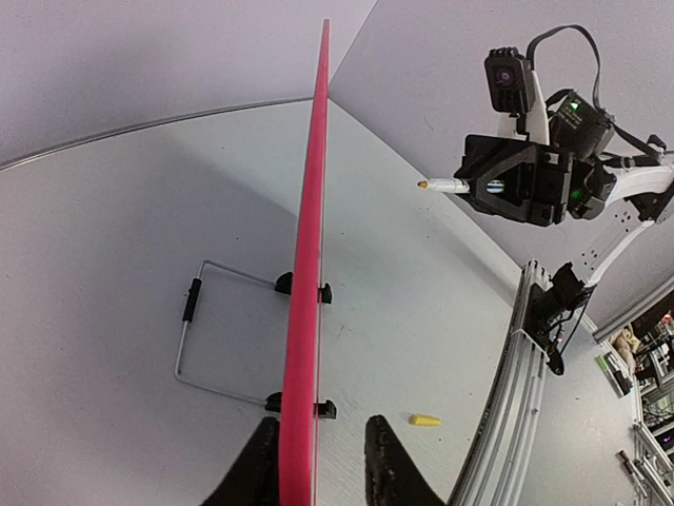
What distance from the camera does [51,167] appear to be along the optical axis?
39.2 cm

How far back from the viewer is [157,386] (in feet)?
0.998

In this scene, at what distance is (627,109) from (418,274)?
0.628 m

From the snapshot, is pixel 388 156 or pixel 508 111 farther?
pixel 388 156

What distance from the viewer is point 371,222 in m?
0.646

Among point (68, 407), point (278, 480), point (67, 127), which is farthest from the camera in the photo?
point (67, 127)

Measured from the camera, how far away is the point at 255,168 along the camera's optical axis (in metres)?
0.598

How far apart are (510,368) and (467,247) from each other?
0.301 metres

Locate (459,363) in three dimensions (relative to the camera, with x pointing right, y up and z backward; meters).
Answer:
(0.205, -0.181, -0.514)

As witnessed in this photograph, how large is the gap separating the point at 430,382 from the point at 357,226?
0.289m

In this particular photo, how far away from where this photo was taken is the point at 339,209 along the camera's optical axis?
62.9 centimetres

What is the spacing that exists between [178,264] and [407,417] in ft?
1.114

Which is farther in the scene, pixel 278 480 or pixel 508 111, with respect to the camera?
pixel 508 111

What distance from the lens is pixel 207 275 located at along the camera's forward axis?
41.8 centimetres

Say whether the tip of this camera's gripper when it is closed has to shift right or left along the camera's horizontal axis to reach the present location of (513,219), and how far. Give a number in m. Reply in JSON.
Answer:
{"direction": "right", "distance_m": 0.151}

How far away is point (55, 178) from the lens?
1.269ft

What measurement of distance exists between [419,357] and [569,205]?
0.289 meters

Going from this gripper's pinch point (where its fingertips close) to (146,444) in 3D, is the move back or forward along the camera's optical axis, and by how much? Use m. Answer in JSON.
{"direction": "forward", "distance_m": 0.170}

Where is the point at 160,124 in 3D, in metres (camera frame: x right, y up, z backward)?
(-0.295, 0.214, -0.562)

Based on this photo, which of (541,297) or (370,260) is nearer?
(370,260)

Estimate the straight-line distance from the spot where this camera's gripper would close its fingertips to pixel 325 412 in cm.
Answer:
27.6

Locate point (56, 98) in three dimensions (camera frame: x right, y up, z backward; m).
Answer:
(-0.392, 0.213, -0.385)

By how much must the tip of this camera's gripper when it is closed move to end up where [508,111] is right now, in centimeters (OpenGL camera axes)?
(14.8, 16.3, -16.3)

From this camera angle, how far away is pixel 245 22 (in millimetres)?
571

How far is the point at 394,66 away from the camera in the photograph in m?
0.865

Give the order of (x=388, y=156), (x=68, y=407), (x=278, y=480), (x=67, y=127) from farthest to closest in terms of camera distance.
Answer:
1. (x=388, y=156)
2. (x=67, y=127)
3. (x=68, y=407)
4. (x=278, y=480)

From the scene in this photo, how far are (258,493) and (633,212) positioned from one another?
0.682m
